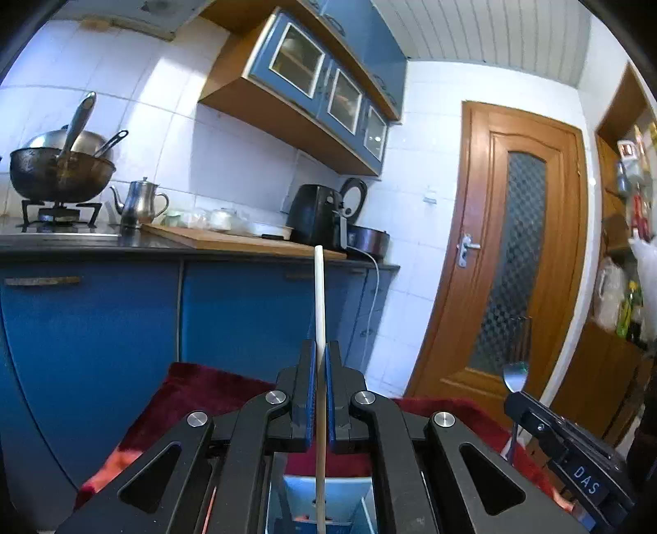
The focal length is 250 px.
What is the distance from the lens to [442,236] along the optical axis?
1314 mm

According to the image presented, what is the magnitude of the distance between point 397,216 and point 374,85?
2.599ft

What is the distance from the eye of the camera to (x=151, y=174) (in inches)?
27.37

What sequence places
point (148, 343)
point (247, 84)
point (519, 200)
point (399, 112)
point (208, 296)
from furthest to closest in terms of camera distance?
point (399, 112) → point (519, 200) → point (247, 84) → point (208, 296) → point (148, 343)

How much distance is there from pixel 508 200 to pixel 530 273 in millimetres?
419

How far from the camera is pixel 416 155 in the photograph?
1359mm

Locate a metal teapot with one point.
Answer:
(140, 201)

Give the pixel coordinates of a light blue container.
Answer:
(329,505)

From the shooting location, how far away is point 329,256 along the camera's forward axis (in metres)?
0.82

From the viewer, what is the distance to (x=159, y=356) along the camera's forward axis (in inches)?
16.29

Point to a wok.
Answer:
[58,173]

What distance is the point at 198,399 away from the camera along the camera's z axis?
0.30m

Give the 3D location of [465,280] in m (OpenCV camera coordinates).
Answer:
(0.775, 0.000, 1.230)

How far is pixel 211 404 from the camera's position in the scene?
30.1 cm

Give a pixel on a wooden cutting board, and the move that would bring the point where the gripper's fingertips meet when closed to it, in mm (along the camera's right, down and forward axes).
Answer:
(242, 242), offset (-173, -117, 397)

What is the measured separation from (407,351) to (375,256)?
0.61m

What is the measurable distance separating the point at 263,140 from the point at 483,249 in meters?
1.26

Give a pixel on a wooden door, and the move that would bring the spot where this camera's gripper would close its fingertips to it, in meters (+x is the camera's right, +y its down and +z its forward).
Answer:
(522, 255), offset (1.079, -0.173, 0.926)

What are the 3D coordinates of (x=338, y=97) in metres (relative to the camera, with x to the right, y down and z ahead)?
(0.070, -0.844, 0.946)

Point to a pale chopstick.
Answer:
(319,296)

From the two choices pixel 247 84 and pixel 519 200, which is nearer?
pixel 247 84

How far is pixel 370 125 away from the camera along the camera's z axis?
4.026 feet

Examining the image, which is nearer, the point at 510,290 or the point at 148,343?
the point at 148,343
